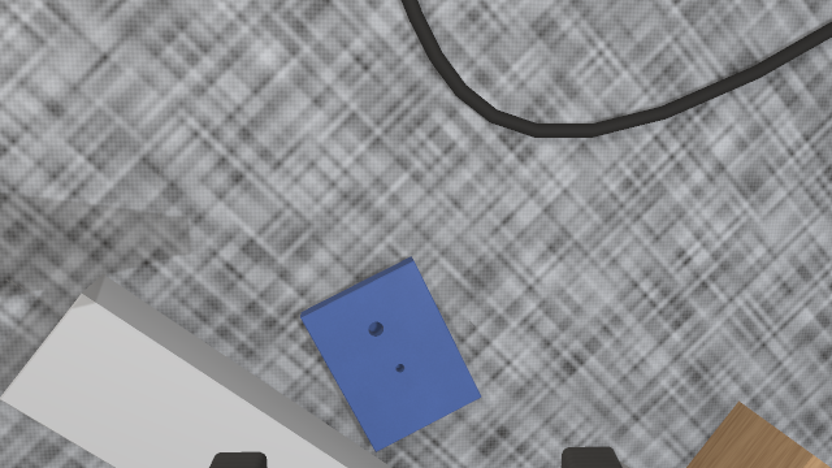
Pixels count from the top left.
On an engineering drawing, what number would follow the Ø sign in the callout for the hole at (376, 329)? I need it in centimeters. 0.7 cm
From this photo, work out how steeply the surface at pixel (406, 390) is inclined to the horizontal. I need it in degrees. 0 deg
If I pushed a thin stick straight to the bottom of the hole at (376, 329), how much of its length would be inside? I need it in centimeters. 0.7 cm
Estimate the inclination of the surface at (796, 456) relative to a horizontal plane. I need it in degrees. 90 deg
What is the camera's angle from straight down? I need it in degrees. 15 deg
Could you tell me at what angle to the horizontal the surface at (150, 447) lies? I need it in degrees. 0 deg
